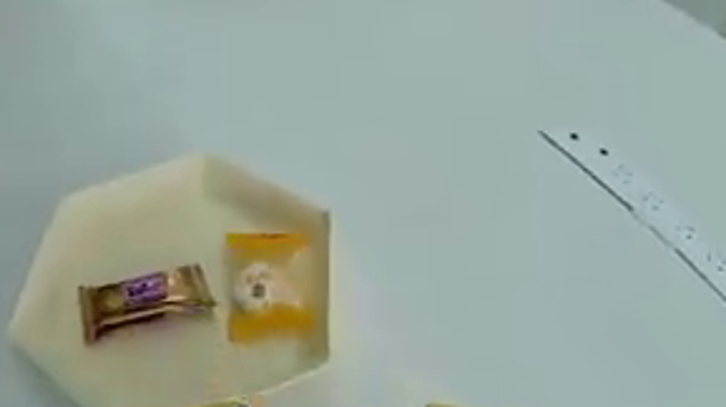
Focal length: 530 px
[request] I'm curious how wide the yellow packet seen at (272, 280) is. Answer in cm. Round it. Number only.
[reply] 5
